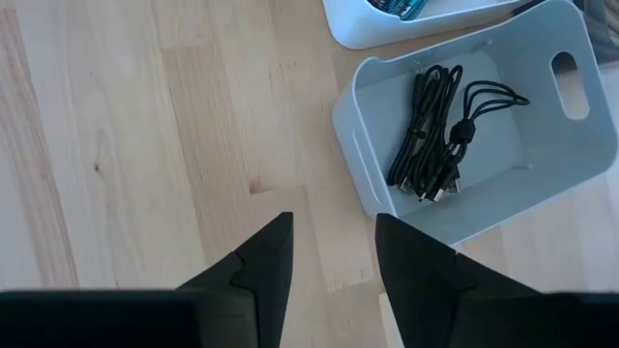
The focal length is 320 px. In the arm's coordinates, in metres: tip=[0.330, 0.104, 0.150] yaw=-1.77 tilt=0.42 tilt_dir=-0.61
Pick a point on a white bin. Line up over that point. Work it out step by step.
White bin: at (538, 151)
Where the gripper would land: (285, 199)
Error right in the picture ~ 0.236 m
Error up in the picture ~ 0.045 m
Picture right, in the arm's axes = (cos(yaw), sin(yaw)) = (cos(-1.77), sin(-1.77)) = (-0.198, -0.980)
Picture up, in the arm's axes = (-sin(yaw), cos(yaw)) = (0.980, -0.198)
Move = error right * picture right + error up * picture up = 0.236 * (-0.198, -0.980) + 0.045 * (0.980, -0.198) = (-0.003, -0.240) m
New position = tip + move = (0.330, 0.104) + (-0.003, -0.240) = (0.327, -0.136) m
Length of the move = sqrt((-0.003)**2 + (-0.240)**2) = 0.240 m
Already lined up (within 0.02 m)? 0.240 >= 0.02, so no
